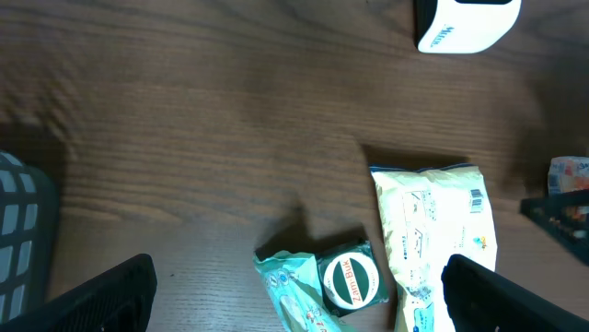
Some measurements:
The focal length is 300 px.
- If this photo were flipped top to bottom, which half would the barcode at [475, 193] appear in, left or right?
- right
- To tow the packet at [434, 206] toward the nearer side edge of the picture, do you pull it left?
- no
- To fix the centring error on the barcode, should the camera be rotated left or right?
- right
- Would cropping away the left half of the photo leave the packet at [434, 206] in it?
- yes
